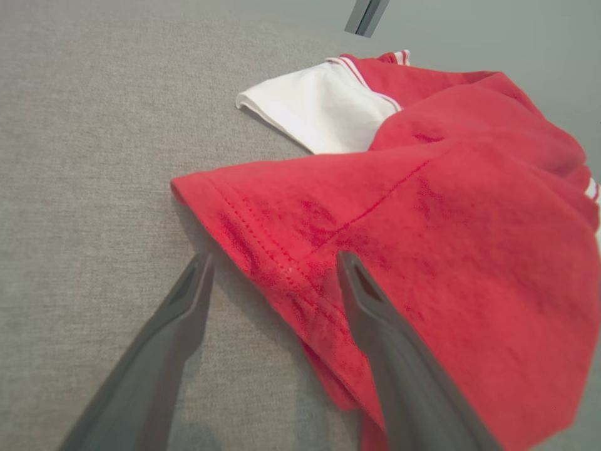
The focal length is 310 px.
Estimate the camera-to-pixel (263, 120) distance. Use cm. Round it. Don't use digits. Twenty centimetres.
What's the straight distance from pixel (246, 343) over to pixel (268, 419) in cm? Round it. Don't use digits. Three centimetres.
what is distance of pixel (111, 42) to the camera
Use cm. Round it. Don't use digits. Twenty centimetres.
